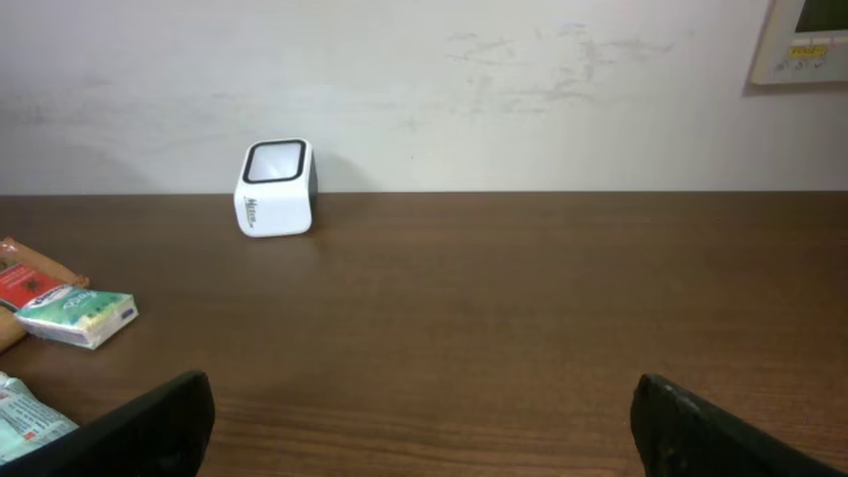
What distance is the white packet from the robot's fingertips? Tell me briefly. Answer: The white packet lies roughly 313 millimeters from the fingertips.
